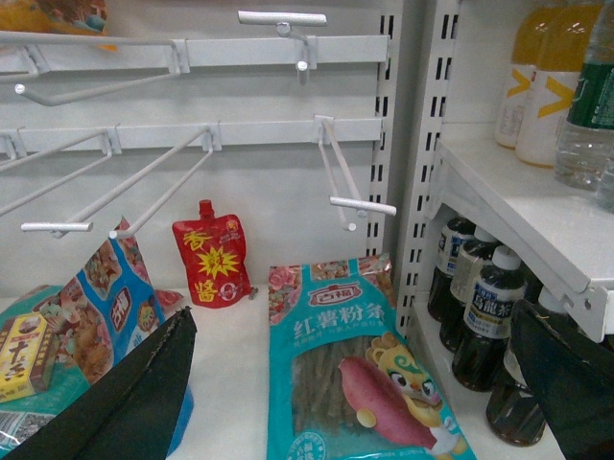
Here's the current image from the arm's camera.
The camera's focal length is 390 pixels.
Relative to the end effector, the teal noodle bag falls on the right.
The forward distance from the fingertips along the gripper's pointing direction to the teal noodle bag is 21.4 centimetres.
